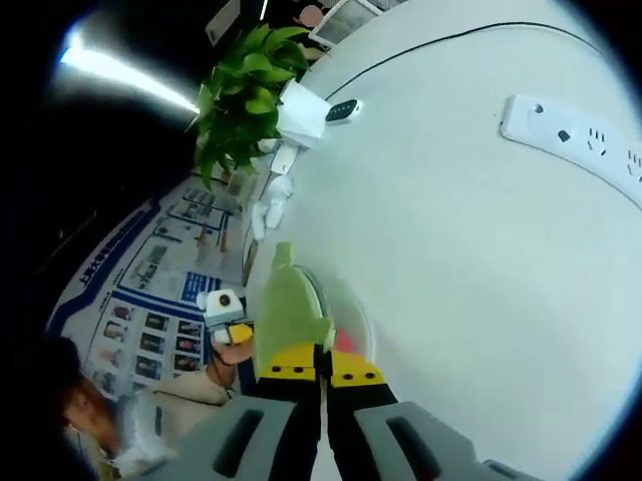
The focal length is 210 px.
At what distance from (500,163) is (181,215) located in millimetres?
4120

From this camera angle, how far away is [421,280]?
165 millimetres

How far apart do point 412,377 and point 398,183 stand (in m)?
0.189

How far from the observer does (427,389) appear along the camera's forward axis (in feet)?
0.413

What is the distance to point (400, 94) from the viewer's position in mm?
241

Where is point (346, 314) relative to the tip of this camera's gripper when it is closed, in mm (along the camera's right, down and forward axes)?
(4, 19, 100)

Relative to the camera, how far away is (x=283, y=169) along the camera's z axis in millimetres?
560

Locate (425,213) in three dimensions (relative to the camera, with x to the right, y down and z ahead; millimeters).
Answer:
(84, -30, 177)

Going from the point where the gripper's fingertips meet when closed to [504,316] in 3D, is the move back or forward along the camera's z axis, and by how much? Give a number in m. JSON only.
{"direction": "back", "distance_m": 0.028}

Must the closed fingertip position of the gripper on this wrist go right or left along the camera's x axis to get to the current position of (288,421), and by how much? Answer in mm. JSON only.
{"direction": "left", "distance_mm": 25}

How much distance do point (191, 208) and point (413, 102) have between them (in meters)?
4.414

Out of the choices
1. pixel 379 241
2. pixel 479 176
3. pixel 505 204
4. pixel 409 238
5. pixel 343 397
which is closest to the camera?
pixel 343 397

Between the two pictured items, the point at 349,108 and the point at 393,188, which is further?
the point at 349,108

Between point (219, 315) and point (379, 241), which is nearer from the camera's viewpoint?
point (379, 241)

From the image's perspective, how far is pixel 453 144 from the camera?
16.0cm

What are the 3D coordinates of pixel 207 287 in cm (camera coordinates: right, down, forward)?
(-141.6, 45.7, 207.3)

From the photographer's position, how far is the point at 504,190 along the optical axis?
0.380 ft

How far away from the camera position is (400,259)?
18.9cm

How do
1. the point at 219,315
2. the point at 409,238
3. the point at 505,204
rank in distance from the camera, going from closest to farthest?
the point at 505,204 → the point at 409,238 → the point at 219,315

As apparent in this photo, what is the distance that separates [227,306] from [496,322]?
0.393 m

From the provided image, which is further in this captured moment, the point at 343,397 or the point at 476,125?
the point at 476,125

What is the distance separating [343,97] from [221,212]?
4.344m

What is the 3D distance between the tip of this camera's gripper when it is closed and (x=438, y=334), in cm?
7.1

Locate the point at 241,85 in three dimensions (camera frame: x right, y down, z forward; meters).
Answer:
(-0.142, -0.251, 0.236)

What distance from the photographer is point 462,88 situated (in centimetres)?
15.2

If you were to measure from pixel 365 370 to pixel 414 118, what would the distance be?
0.857ft

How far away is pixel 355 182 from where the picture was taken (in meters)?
0.282
